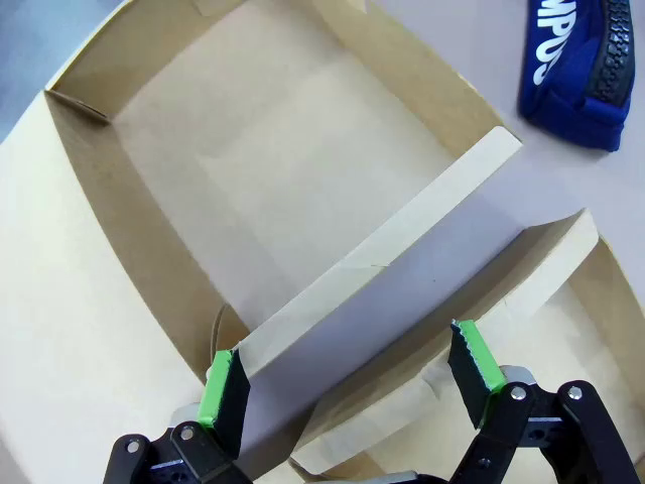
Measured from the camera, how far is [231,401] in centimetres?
11.3

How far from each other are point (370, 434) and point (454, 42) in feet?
0.886

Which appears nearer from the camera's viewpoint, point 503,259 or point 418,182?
point 503,259

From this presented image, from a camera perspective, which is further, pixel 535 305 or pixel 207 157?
pixel 207 157

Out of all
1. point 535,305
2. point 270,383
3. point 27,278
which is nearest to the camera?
point 535,305

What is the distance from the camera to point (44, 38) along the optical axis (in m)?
0.302

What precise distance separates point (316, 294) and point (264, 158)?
0.134m

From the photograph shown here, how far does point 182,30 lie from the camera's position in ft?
0.816

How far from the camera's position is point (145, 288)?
0.174 m

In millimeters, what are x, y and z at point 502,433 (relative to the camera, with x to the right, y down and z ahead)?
(44, 46, 74)

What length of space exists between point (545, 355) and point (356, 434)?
0.159m

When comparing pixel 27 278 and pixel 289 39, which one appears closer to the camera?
pixel 27 278

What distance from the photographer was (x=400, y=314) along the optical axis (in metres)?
0.234

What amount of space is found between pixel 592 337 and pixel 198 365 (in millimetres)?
266

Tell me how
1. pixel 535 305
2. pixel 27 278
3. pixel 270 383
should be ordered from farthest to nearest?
pixel 270 383 → pixel 27 278 → pixel 535 305

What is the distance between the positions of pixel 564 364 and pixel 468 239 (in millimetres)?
120

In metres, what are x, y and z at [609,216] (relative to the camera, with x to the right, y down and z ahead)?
(0.218, -0.024, 0.216)

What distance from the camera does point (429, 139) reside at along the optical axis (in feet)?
0.778

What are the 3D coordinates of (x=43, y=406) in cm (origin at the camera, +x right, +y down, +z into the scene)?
(-17.3, 9.9, 16.4)

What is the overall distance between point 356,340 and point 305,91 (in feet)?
0.587

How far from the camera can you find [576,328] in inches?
8.49

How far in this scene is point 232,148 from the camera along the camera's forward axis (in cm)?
25.4

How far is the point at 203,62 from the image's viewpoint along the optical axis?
262 mm
